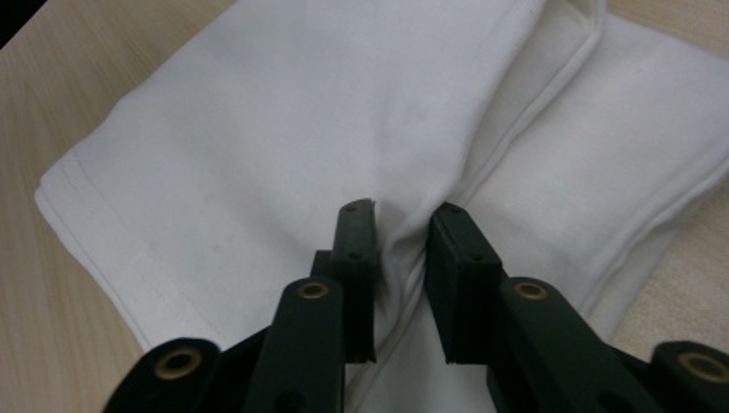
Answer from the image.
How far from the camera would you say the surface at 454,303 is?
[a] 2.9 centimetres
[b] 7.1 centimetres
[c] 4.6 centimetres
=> b
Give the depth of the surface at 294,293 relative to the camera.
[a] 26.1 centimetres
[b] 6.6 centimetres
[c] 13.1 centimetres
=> b
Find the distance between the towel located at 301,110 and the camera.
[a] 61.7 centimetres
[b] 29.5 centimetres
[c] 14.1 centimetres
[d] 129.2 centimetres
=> c
